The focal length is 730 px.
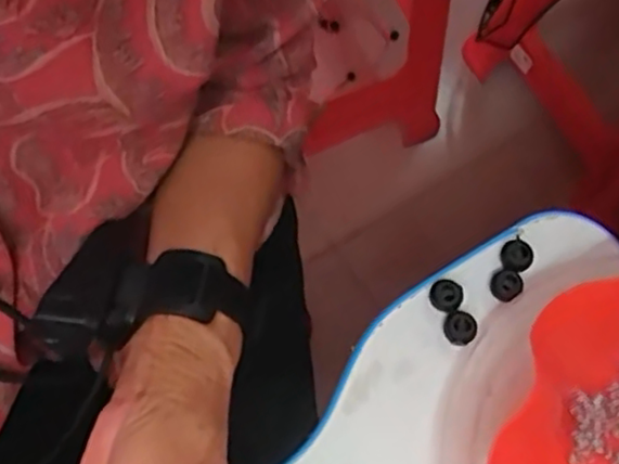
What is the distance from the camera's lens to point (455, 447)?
374 mm

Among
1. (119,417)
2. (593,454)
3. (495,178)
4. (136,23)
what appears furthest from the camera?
(495,178)

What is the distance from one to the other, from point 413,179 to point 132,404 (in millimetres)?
1038

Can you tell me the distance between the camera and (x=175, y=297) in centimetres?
34.7

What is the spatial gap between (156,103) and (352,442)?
19.8 centimetres

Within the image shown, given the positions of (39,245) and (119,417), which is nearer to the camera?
(119,417)

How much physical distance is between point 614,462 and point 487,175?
889 mm

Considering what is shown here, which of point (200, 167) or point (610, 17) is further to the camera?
point (610, 17)

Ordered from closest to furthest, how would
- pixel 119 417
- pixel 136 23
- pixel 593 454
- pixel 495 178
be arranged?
pixel 136 23 < pixel 119 417 < pixel 593 454 < pixel 495 178

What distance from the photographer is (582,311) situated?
339 millimetres

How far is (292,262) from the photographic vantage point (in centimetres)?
56.2

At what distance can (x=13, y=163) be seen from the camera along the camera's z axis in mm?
339

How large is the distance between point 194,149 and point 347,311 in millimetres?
735

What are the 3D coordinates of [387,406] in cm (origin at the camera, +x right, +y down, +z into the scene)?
(4.1, 9.1, 38.1)

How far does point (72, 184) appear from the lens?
1.206 feet

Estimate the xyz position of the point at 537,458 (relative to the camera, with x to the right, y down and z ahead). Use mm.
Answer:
(108, 107, 344)

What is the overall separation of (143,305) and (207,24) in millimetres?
140

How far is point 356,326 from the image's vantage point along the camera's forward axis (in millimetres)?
1082

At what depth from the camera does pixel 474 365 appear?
387mm

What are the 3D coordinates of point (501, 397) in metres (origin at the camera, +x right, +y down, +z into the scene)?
(0.101, 0.087, 0.382)

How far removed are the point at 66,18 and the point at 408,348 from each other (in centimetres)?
24.0

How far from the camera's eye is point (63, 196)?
0.368 meters

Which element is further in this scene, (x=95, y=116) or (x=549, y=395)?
(x=549, y=395)
